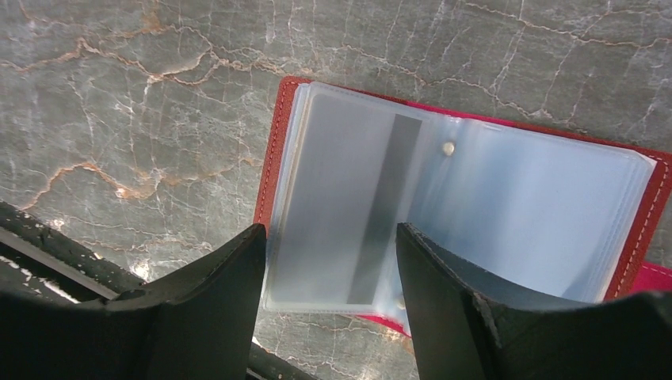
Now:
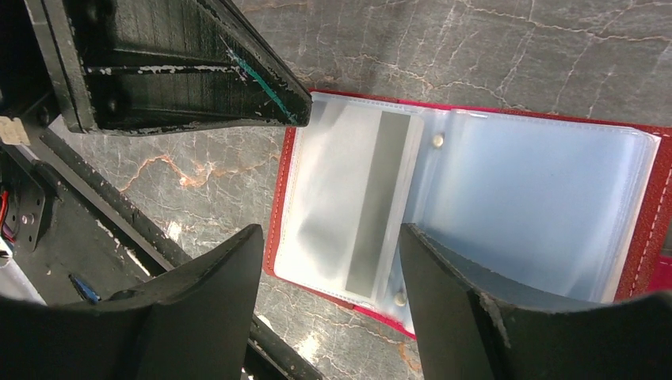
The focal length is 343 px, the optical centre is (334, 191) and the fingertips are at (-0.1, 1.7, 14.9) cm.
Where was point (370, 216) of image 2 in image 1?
[374, 223]
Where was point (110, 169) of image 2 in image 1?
[0, 182]
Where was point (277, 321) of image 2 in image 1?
[265, 336]
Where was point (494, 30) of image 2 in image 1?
[485, 27]
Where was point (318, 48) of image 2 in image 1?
[291, 36]
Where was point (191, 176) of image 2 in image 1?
[132, 186]
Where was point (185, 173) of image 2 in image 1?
[122, 183]
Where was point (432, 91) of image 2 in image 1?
[425, 87]
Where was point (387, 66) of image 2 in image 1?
[375, 59]
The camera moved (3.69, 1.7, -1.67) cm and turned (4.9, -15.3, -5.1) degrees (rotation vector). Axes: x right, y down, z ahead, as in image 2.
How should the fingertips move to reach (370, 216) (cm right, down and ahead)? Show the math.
Match in image 1: (374, 223)
Lens distortion: small
Without the rotation = (374, 223) rotated by (-4.9, 15.3, 5.1) degrees = (469, 264)
Shift in x = 469 − 370 = 99 px
Pixels from centre = 469 − 334 = 135 px
Depth = (focal length × move right − pixels from centre × move ahead) / shift = (343 × 3.69 − 135 × (-1.67)) / 99 = (1265.67 − (-225.45)) / 99 = 1491.12 / 99 = 15.1 cm
Right of the camera = (x − centre x) × depth / focal length = (370 − 334) × 15.1 / 343 = 1.6 cm
Down from the camera = (y − centre y) × depth / focal length = (216 − 191) × 15.1 / 343 = 1.1 cm
From the fingertips = (right, down, depth) − fingertips = (1.6, 1.1, 15.1) − (-0.1, 1.7, 14.9) = (1.7, -0.6, 0.2) cm
Is that point where the fingertips would close? maybe
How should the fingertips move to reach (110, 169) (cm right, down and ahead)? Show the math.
Match in image 1: (0, 182)
Lens distortion: small
Without the rotation = (0, 182) rotated by (-4.9, 15.3, 5.1) degrees = (145, 190)
Shift in x = 145 − 110 = 35 px
Pixels from centre = 145 − 334 = -189 px
Depth = (focal length × move right − pixels from centre × move ahead) / shift = (343 × 3.69 − (-189) × (-1.67)) / 35 = (1265.67 − 315.63) / 35 = 950.04 / 35 = 27.1 cm
Right of the camera ≈ -17.9 cm
Down from the camera ≈ -1.8 cm
From the fingertips = (right, down, depth) − fingertips = (-17.9, -1.8, 27.1) − (-0.1, 1.7, 14.9) = (-17.8, -3.5, 12.2) cm
Is that point where the fingertips would close? no
